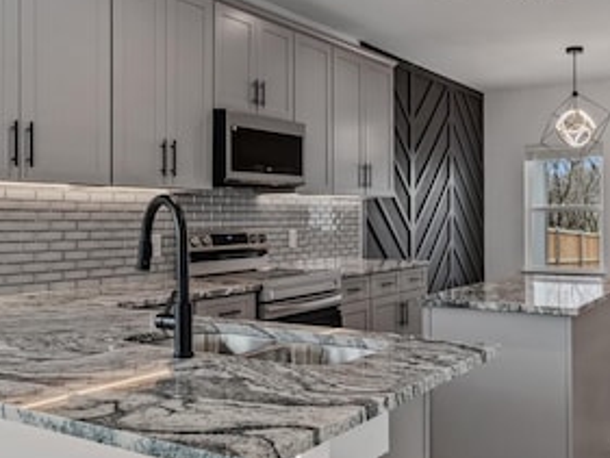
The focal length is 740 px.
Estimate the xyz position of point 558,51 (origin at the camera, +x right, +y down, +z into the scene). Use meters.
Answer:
(2.11, -1.47, 6.02)

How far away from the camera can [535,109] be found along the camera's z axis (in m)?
7.78

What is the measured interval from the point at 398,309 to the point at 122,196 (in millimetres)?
2088

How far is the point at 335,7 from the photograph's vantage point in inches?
191

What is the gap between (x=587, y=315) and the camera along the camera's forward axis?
292 centimetres

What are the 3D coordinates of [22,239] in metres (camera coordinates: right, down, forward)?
(-1.24, 0.05, 3.36)

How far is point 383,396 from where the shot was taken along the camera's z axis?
1345 millimetres

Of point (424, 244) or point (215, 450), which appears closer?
point (215, 450)

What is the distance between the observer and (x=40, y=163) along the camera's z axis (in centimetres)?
309

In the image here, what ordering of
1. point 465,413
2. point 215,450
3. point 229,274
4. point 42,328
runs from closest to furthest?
point 215,450 < point 42,328 < point 465,413 < point 229,274

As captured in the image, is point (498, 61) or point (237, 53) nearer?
point (237, 53)

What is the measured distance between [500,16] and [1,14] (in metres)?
3.29

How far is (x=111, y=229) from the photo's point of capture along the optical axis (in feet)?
12.4

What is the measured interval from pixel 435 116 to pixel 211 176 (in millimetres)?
3631

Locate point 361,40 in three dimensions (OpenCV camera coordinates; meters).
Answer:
(0.45, -1.47, 5.74)

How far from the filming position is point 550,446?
2.78m

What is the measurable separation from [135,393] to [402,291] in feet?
12.5

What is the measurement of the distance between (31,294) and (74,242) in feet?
1.19

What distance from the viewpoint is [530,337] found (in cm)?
282

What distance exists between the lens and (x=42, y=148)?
310cm

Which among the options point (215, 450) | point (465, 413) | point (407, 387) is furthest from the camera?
point (465, 413)

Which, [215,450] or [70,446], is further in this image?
[70,446]

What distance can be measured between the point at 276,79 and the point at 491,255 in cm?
447
